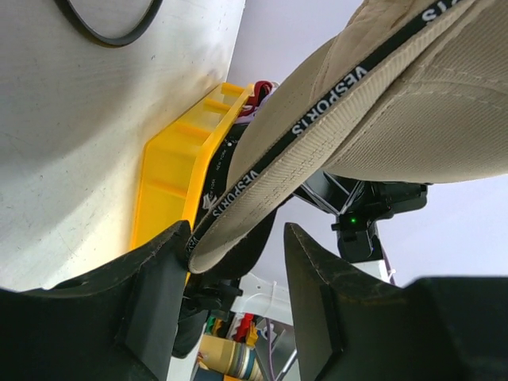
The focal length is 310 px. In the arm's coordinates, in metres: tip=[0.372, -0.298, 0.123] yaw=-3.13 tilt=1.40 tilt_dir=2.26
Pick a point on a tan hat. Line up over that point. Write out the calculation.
Tan hat: at (399, 99)
Going straight down, the gripper lands at: (28, 173)
Error right in the image ≈ 0.068 m
Error up in the image ≈ 0.035 m
Image right, in the arm's axes = (cos(yaw), sin(yaw)) = (cos(-3.13), sin(-3.13)) = (-1.000, -0.012)
Image up, in the arm's axes = (-sin(yaw), cos(yaw)) = (0.012, -1.000)
Move = error right × image right + error up × image up = 0.068 × (-1.000, -0.012) + 0.035 × (0.012, -1.000) = (-0.068, -0.036) m
New position = tip + move = (0.372, -0.298) + (-0.068, -0.036) = (0.304, -0.334) m
Length of the move = √((-0.068)² + (-0.036)²) = 0.077 m
Lined up before moving (within 0.02 m)? 0.077 ≥ 0.02, so no
